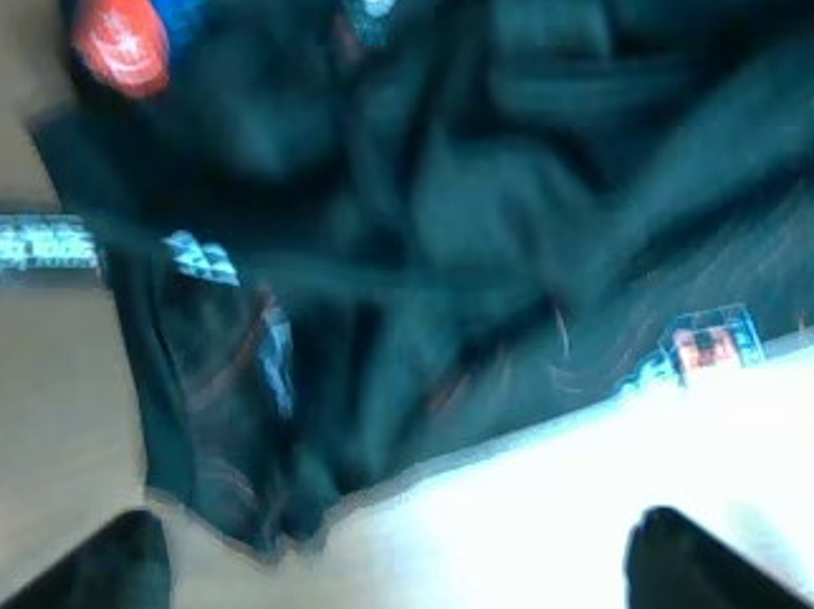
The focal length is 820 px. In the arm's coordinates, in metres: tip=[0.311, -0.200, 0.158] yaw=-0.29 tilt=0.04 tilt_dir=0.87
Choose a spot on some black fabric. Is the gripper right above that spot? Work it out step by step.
Black fabric: pixel (779, 69)
Where the gripper would land: (389, 165)
Offset right in the picture ≈ 0.109 m
Offset up in the picture ≈ 0.026 m
Picture right, in the arm's axes = (cos(yaw), sin(yaw)) = (cos(-0.29), sin(-0.29)) = (0.958, -0.286)
Picture up, in the arm's axes = (-sin(yaw), cos(yaw)) = (0.286, 0.958)
Move = offset right * picture right + offset up * picture up = 0.109 * (0.958, -0.286) + 0.026 * (0.286, 0.958) = (0.112, -0.006) m
Goal = tip + move = (0.311, -0.200) + (0.112, -0.006) = (0.423, -0.206) m
Distance to move = sqrt(0.112^2 + (-0.006)^2) = 0.112 m
Lined up (within 0.02 m)? 0.112 >= 0.02, so no
